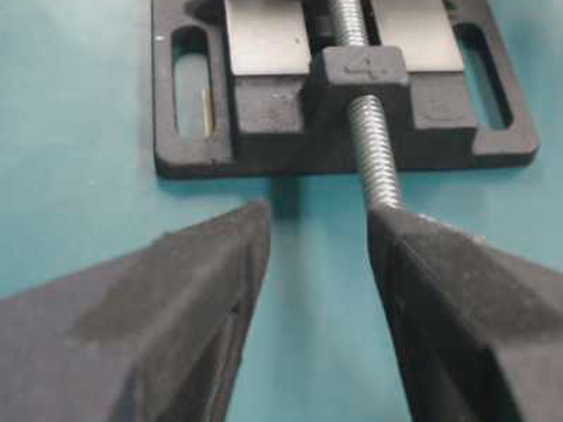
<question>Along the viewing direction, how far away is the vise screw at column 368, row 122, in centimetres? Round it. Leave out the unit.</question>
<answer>34</answer>
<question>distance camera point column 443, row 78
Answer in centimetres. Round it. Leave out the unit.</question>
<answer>38</answer>
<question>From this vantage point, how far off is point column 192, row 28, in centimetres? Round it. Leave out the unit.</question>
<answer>42</answer>
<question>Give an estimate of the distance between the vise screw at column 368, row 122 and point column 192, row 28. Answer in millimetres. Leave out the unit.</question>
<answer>123</answer>
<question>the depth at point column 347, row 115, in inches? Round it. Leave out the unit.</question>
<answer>14</answer>
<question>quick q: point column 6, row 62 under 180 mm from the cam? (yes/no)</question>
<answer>no</answer>
